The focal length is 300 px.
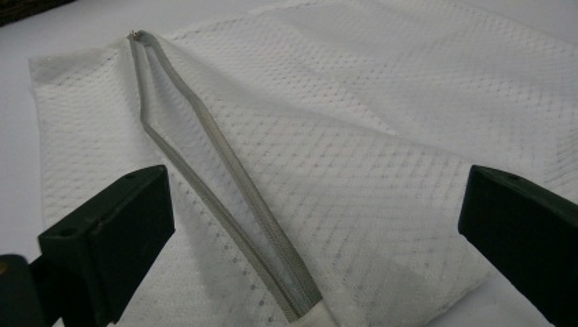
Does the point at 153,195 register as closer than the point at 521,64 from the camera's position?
Yes

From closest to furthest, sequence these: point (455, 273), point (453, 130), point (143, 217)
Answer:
point (143, 217) → point (455, 273) → point (453, 130)

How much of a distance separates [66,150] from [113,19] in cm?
18.0

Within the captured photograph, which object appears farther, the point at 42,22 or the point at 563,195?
the point at 42,22

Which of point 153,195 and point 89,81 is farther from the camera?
point 89,81

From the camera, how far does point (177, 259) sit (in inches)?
5.47

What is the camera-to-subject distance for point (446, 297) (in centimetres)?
12.2

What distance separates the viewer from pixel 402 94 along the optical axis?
205 mm

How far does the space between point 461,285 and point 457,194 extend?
0.151 feet

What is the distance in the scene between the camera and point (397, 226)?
138 millimetres

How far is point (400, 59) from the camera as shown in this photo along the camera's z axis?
23.2 centimetres

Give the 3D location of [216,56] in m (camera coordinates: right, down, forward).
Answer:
(-0.059, -0.090, 0.245)

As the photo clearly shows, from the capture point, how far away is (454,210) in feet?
0.474

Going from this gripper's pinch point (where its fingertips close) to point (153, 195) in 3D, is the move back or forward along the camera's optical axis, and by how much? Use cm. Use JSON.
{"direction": "back", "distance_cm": 3.0}

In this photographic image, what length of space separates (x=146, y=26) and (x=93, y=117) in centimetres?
13.0

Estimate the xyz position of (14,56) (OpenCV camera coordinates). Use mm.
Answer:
(-233, -92, 251)

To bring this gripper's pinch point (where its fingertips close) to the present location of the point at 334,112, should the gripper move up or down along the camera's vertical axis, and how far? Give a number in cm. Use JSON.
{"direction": "up", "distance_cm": 4.3}

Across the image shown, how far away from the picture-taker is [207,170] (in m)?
0.164

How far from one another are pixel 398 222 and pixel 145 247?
0.358 ft

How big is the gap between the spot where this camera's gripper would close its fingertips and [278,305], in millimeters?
51

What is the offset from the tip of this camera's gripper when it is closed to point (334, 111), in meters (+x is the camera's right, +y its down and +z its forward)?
(0.022, -0.044, 0.084)

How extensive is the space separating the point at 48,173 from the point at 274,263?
144 millimetres

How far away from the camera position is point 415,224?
0.458ft

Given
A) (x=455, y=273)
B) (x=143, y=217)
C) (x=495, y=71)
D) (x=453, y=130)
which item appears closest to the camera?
(x=143, y=217)

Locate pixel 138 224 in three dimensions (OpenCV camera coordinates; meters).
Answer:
(-0.038, 0.015, 0.074)

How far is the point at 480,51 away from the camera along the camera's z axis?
23.7 centimetres

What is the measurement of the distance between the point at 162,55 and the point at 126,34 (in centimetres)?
7.7
